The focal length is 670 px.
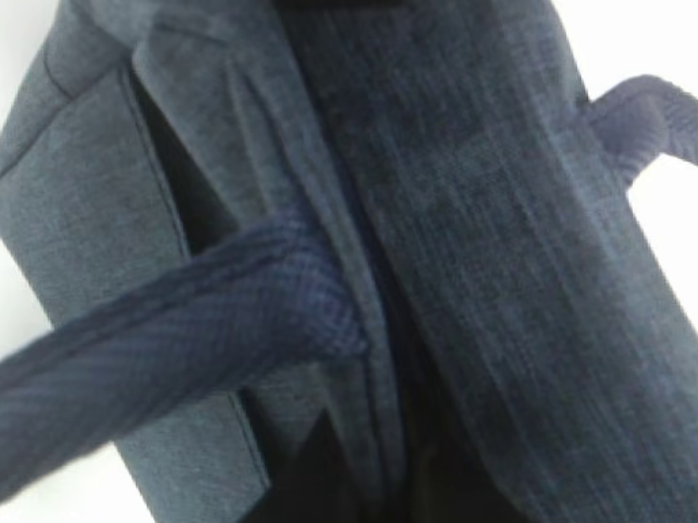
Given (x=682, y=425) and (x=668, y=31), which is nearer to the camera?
(x=682, y=425)

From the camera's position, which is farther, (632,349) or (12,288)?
(12,288)

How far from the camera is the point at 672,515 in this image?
10.6 centimetres

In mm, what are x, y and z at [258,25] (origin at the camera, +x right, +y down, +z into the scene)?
(-13, -34, 95)

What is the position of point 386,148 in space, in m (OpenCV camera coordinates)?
(0.006, -0.017, 0.100)

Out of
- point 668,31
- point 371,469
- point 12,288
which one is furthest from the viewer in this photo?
point 668,31

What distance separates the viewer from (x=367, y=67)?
9.8cm

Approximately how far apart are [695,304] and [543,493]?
0.293 m

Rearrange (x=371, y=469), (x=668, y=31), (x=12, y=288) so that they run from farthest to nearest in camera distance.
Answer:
(x=668, y=31)
(x=12, y=288)
(x=371, y=469)

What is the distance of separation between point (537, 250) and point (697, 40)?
12.36 inches

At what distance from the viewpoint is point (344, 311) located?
0.096 meters

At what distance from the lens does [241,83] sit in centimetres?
9.6

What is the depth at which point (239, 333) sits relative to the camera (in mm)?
93

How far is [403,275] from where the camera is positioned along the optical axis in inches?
4.03

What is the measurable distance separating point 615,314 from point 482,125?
1.39 inches

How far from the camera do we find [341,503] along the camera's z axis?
8.1 centimetres

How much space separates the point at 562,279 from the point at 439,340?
2.1 cm

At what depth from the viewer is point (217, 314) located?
0.304 feet

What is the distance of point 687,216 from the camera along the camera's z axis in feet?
1.141

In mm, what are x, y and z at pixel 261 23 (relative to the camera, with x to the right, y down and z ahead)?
(-12, -34, 95)
